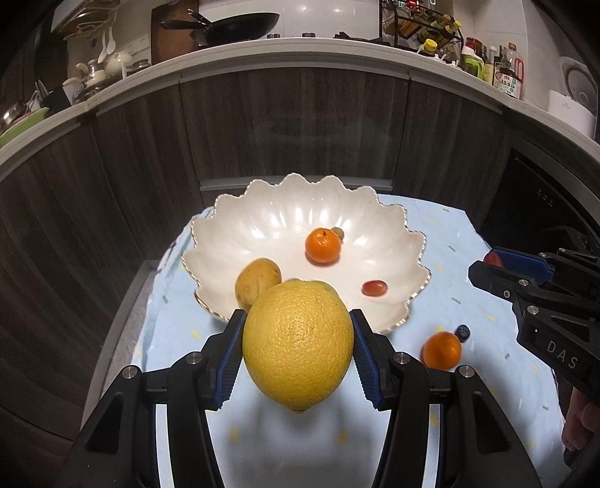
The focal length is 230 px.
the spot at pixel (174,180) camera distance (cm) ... 62.3
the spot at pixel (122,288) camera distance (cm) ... 72.2
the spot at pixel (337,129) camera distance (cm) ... 52.5
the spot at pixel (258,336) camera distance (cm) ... 8.8
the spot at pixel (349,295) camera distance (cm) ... 27.0
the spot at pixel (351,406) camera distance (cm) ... 18.0
